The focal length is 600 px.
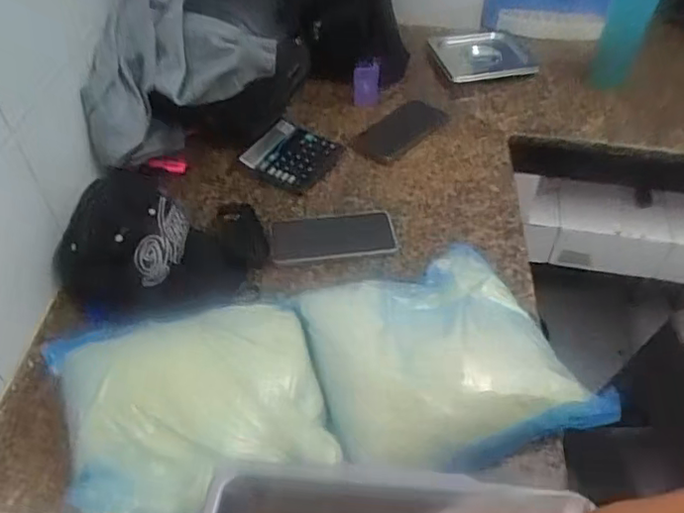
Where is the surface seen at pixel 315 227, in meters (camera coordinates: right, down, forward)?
(-0.036, -0.040, 0.823)

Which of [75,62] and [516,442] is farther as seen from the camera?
[75,62]

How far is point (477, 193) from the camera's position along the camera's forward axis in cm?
87.6

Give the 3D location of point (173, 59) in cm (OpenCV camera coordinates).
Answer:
(-23.6, -27.6, 83.7)

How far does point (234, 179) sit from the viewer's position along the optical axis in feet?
2.969

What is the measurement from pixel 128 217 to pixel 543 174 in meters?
0.673

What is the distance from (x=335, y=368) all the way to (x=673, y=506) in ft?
1.065

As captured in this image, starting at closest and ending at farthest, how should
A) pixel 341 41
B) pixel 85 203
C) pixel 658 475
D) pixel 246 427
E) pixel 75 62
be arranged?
1. pixel 246 427
2. pixel 85 203
3. pixel 75 62
4. pixel 658 475
5. pixel 341 41

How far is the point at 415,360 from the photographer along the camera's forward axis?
0.601 meters

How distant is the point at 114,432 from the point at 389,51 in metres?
0.833

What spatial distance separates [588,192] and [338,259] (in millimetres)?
514

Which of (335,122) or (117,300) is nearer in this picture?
(117,300)

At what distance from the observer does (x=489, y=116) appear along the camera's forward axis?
1013 mm

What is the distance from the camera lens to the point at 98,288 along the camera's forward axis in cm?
73.6

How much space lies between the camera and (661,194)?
1013mm

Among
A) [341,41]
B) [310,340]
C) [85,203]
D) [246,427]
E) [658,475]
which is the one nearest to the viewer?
[246,427]

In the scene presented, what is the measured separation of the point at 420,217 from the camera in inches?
33.46

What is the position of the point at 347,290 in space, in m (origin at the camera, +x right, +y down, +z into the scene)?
(0.006, 0.039, 0.673)

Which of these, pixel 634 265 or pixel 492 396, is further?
pixel 634 265

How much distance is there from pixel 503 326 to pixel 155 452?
1.243ft

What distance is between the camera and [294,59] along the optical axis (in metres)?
0.918

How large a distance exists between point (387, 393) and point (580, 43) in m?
0.868

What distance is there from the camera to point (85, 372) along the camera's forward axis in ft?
1.979
